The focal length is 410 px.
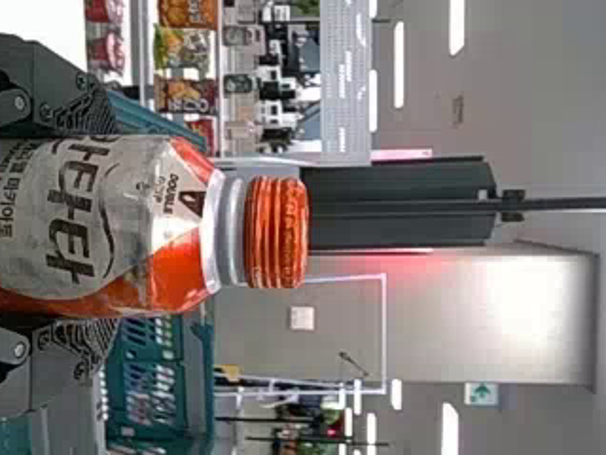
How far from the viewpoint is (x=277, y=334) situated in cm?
230.9

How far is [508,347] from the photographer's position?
7.517ft

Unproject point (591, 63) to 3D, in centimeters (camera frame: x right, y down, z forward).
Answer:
(160.5, -91.8, 242.1)

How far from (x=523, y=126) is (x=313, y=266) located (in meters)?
1.909

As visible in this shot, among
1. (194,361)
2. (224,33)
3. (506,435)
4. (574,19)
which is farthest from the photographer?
(506,435)

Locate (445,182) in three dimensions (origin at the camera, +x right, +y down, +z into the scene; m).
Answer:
(0.513, -0.162, 1.536)

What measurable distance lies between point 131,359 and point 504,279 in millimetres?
2147

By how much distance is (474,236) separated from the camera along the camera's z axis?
1594 mm

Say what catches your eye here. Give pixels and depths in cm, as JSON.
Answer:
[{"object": "basket", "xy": [154, 383], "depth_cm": 57.5}, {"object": "orange bottle", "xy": [84, 228], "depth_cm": 11.4}]

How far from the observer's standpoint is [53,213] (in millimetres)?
115

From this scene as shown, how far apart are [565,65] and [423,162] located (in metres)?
1.719

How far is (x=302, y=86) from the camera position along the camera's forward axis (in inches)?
252.26

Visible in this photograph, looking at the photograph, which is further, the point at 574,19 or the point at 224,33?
the point at 574,19

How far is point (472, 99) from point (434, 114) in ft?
2.841

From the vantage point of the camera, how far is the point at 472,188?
59.84 inches

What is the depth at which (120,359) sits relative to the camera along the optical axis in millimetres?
571

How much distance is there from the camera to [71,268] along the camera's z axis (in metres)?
0.117

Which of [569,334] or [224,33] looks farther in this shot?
[569,334]
